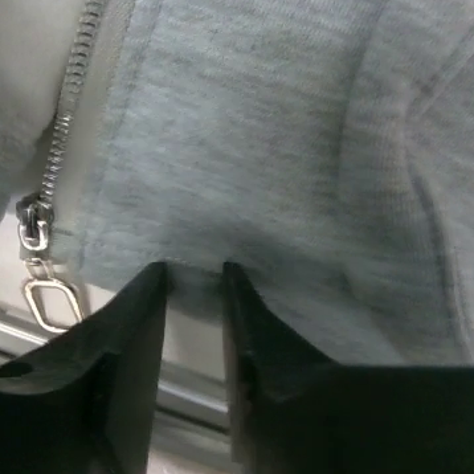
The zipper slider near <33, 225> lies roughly 46 mm from the fingertips.
